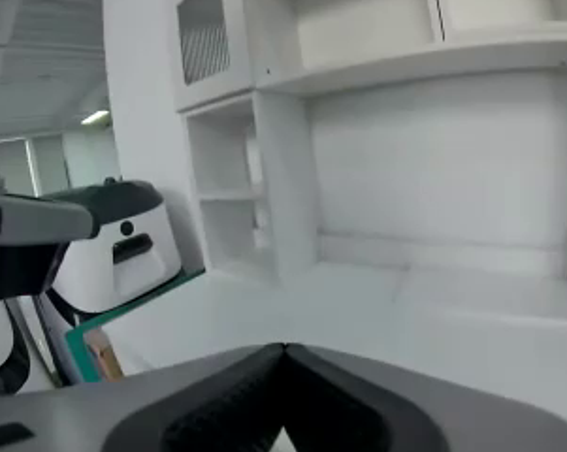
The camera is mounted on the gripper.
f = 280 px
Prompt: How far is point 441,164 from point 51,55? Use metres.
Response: 3.644

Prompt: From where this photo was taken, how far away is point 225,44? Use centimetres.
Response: 61.9

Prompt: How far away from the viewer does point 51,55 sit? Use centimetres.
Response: 223.3

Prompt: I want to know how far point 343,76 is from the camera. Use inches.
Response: 22.4

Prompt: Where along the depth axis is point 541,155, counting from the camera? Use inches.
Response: 20.1

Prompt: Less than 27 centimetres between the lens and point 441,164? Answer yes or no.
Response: no

